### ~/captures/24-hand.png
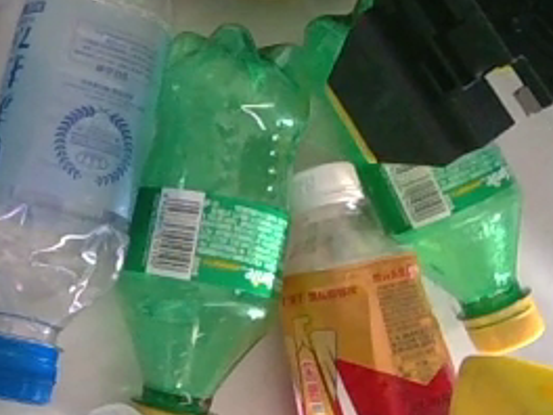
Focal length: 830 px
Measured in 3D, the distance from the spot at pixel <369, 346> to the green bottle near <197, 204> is 82 mm.
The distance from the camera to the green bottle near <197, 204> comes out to 293 mm.
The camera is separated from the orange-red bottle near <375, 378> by 312 mm.
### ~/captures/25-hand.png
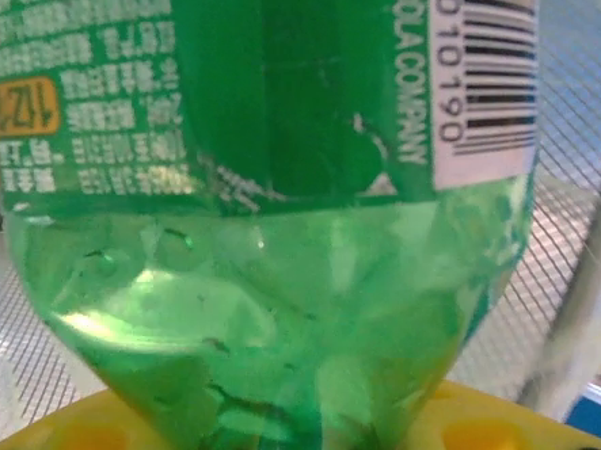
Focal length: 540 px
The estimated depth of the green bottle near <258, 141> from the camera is 51 mm.
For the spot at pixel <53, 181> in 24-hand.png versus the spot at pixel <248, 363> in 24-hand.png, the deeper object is the spot at pixel <248, 363> in 24-hand.png.
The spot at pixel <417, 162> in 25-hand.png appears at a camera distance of 55 mm.
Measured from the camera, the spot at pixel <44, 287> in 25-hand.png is 60 mm away.
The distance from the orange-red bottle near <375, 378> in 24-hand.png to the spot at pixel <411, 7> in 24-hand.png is 132 mm.
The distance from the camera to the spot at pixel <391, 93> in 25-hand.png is 52 mm.
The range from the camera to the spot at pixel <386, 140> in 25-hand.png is 53 mm.
